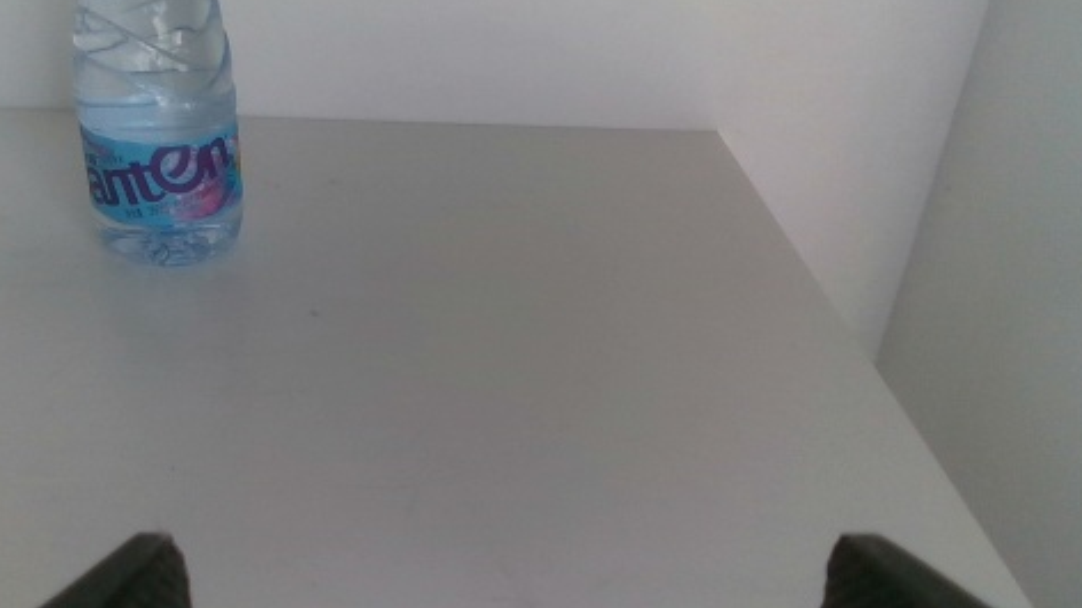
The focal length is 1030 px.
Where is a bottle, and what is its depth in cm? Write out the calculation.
Pixel: (152, 53)
Edges: (75, 97), (230, 78)
Span in the image = sqrt((230 - 75)^2 + (97 - 78)^2) = 156 px
Physical span ≈ 6.5 cm
Depth = focal length * physical span / span in the image = 1030 * 6.5 / 156 = 42.9 cm
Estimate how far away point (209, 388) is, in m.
0.397
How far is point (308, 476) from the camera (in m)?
0.355
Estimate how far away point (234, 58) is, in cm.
61.1
